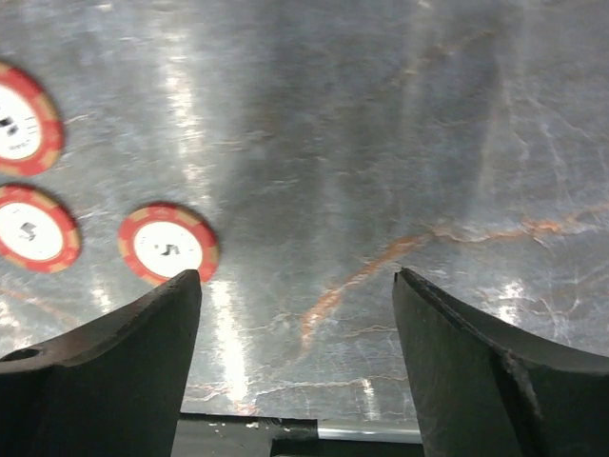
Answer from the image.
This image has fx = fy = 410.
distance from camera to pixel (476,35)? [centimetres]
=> 11.7 centimetres
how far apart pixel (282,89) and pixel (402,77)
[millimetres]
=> 37 millimetres
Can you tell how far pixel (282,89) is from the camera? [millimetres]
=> 128 millimetres
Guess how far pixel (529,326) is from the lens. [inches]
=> 6.7 inches
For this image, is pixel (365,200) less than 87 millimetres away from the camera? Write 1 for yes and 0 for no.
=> 0
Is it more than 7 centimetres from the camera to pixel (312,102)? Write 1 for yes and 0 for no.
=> 1
